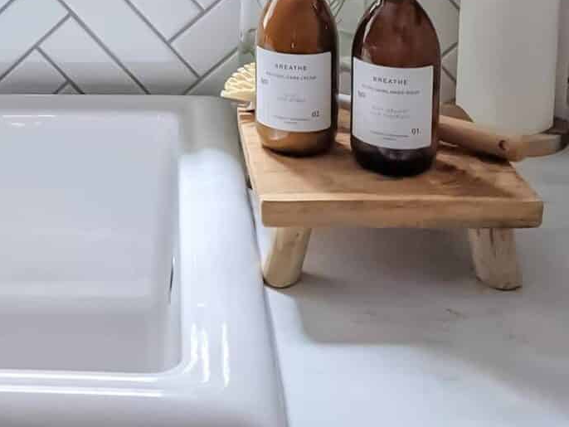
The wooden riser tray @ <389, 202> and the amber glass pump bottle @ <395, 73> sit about 0.1 metres from each other.
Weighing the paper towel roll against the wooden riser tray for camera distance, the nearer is the wooden riser tray.
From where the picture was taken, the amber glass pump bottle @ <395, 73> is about 1.4 metres away.
